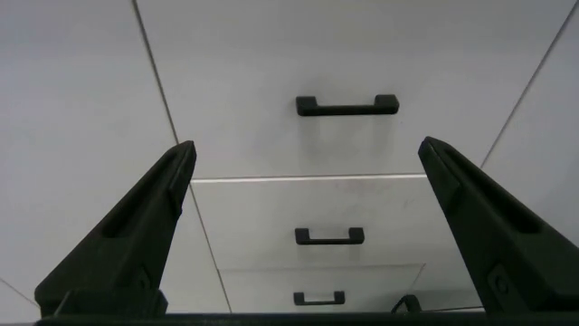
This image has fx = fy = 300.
As seen in the photo, which lies farther from the camera: the surface at (x=253, y=183) or the surface at (x=408, y=259)?

surface at (x=408, y=259)

Determine whether the surface at (x=43, y=43) is positioned farther from the camera than the surface at (x=301, y=282). Answer yes or no.

No

Give me the range from the camera to the surface at (x=47, y=95). In cm, please.

29.1

How far away from the viewer does the surface at (x=117, y=111) sit? In cm, please.

30.5

what depth is the surface at (x=396, y=62) at
In cm, please.

28.0

